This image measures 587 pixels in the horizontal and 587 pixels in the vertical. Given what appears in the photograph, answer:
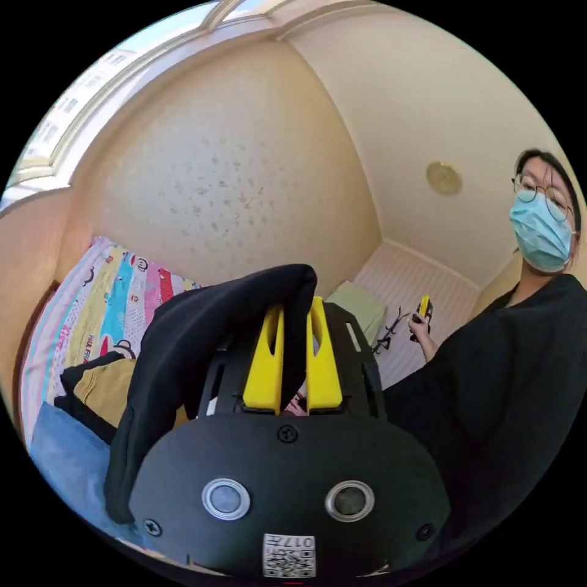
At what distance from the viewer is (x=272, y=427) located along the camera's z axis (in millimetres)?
47

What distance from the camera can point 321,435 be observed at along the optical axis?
4.5cm

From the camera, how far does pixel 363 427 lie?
1.85 inches

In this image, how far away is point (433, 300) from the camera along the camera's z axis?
2.19 m

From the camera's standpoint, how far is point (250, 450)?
0.134 ft

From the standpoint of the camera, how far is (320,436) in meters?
0.04
